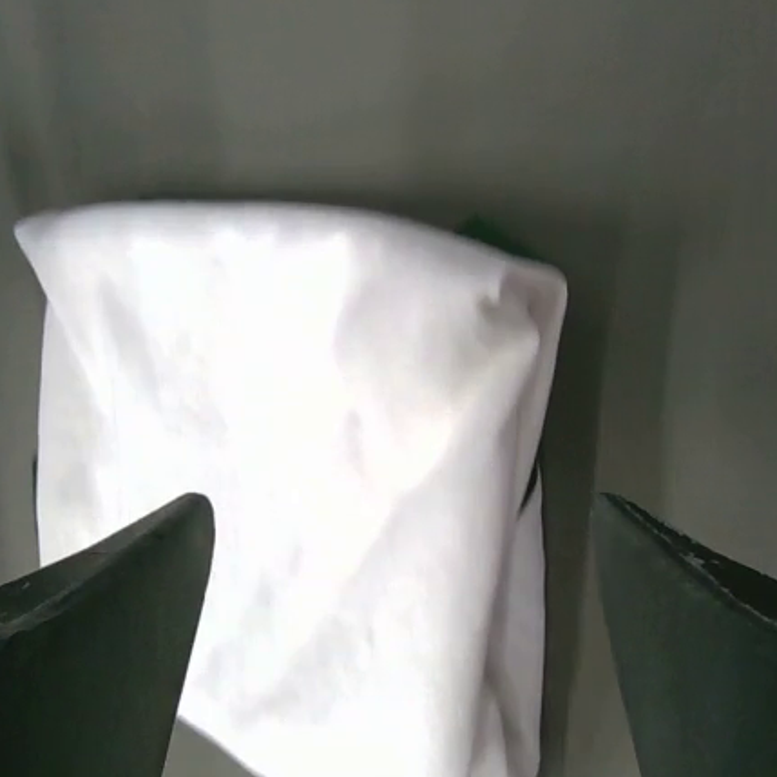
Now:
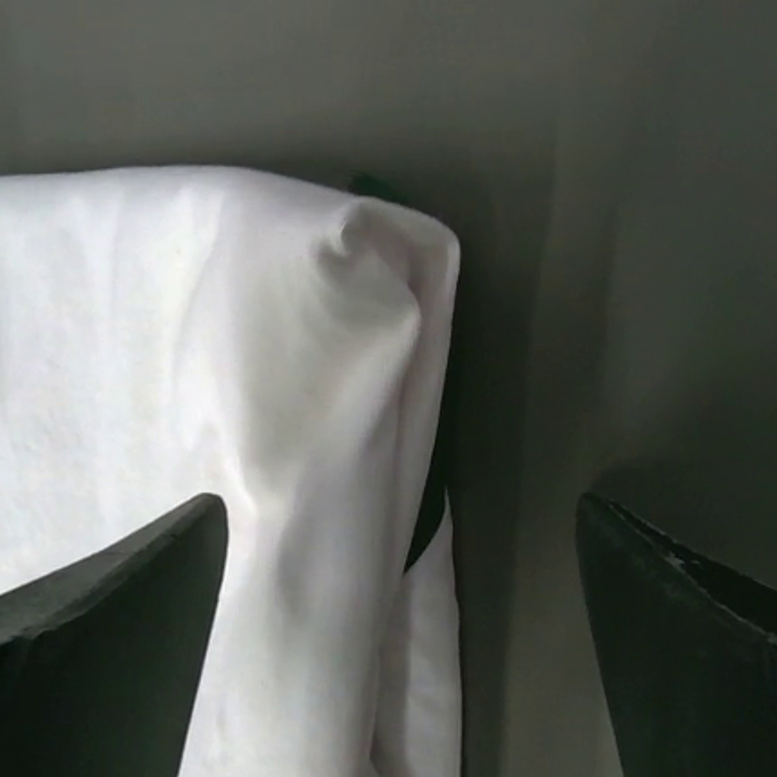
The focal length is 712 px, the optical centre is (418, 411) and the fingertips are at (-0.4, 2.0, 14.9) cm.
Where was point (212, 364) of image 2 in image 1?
[360, 373]
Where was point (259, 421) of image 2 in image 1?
[405, 415]
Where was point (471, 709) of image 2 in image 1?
[552, 632]
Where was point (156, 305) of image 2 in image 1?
[308, 322]
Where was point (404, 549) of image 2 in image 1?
[515, 518]
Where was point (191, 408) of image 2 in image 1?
[337, 403]
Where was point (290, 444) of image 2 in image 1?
[431, 434]
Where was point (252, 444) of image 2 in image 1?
[397, 432]
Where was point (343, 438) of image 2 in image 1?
[476, 431]
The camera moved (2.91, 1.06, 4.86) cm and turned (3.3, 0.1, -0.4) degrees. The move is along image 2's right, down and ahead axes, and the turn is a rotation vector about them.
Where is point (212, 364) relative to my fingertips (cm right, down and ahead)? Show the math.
In image 1: (360, 373)
Lens distortion: small
With the camera's turn undone = (360, 373) rotated by (-3.3, -0.1, 0.4) degrees = (359, 414)
Parallax in x = 359 - 212 = 147 px
Pixels from centre = 359 - 418 = -59 px
Depth = (focal length * move right - pixels from centre * move ahead) / parallax = (712 * 2.91 - (-59) * 4.86) / 147 = (2071.92 - (-286.74)) / 147 = 2358.66 / 147 = 16.0 cm
Right of the camera = (x - centre x) * depth / focal length = (212 - 418) * 16.0 / 712 = -4.6 cm
Down from the camera = (y - centre y) * depth / focal length = (364 - 411) * 16.0 / 712 = -1.1 cm
From the fingertips = (right, down, depth) - fingertips = (-4.6, -1.1, 16.0) - (-0.4, 2.0, 14.9) = (-4.2, -3.1, 1.1) cm
Between the fingers? no
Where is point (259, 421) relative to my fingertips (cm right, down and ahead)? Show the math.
In image 1: (405, 415)
Lens distortion: small
With the camera's turn undone = (405, 415) rotated by (-3.3, -0.1, 0.4) degrees = (404, 456)
Parallax in x = 404 - 259 = 145 px
Pixels from centre = 404 - 418 = -14 px
Depth = (focal length * move right - pixels from centre * move ahead) / parallax = (712 * 2.91 - (-14) * 4.86) / 145 = (2071.92 - (-68.04)) / 145 = 2139.96 / 145 = 14.8 cm
Right of the camera = (x - centre x) * depth / focal length = (259 - 418) * 14.8 / 712 = -3.3 cm
Down from the camera = (y - centre y) * depth / focal length = (421 - 411) * 14.8 / 712 = 0.2 cm
From the fingertips = (right, down, depth) - fingertips = (-3.3, 0.2, 14.8) - (-0.4, 2.0, 14.9) = (-2.9, -1.8, -0.1) cm
Between the fingers? maybe
